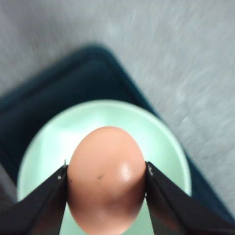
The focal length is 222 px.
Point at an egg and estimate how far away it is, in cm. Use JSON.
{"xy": [106, 179], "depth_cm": 10.3}
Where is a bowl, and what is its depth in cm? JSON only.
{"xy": [163, 152], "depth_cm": 19.2}
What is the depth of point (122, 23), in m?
0.26
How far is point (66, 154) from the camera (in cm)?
20.9
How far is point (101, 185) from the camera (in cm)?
10.3
